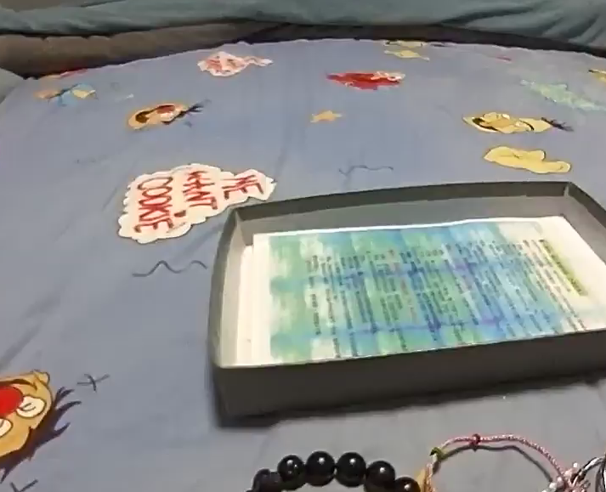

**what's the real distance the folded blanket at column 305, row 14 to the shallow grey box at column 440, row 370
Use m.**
~1.11 m.

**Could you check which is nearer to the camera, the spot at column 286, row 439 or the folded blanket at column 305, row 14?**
The spot at column 286, row 439.

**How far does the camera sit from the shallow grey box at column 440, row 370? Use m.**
~0.26 m.

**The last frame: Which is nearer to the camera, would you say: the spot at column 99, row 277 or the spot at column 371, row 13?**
The spot at column 99, row 277.

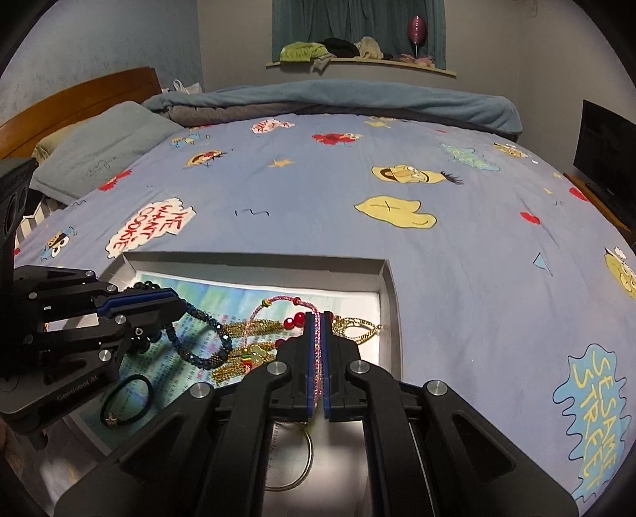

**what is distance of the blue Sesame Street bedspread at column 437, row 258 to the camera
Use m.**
~0.21 m.

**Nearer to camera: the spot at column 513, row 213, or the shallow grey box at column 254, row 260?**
The shallow grey box at column 254, row 260.

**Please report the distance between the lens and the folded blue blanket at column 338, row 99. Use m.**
~0.83 m.

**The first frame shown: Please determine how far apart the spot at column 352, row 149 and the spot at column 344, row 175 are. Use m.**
~0.07 m.

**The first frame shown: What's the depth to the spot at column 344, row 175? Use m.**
~0.53 m.

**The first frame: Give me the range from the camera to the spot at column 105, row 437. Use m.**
~0.26 m.

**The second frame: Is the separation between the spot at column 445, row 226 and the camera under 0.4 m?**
Yes.

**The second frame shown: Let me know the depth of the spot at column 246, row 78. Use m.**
~1.69 m.

